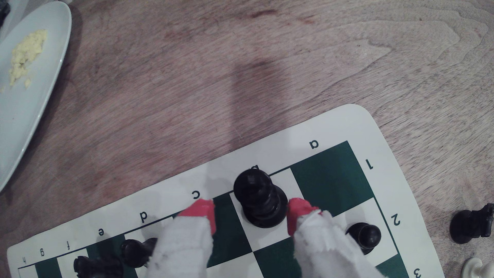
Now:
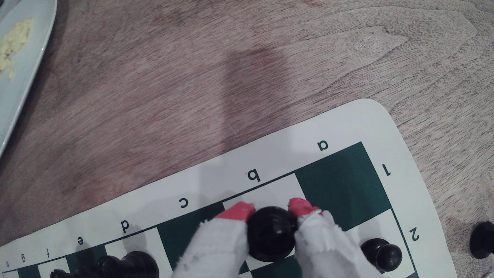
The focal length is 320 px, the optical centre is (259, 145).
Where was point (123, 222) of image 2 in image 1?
[142, 213]
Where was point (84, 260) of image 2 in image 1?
[104, 250]
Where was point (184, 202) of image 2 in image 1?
[196, 194]
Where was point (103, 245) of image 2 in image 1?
[123, 235]
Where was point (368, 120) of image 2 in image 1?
[353, 122]
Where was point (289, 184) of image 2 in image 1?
[286, 177]
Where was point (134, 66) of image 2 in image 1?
[150, 77]
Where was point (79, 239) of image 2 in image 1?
[100, 230]
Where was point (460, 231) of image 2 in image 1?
[439, 218]
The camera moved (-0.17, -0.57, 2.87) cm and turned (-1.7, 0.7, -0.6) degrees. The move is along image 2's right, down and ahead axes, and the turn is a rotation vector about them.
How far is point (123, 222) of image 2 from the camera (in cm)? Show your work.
Same point in image 1: (142, 213)
Lens distortion: too large to triangulate
Estimated depth ~ 15.3 cm
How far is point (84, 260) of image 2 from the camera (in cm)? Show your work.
Same point in image 1: (104, 250)
Lens distortion: too large to triangulate
Estimated depth ~ 14.8 cm
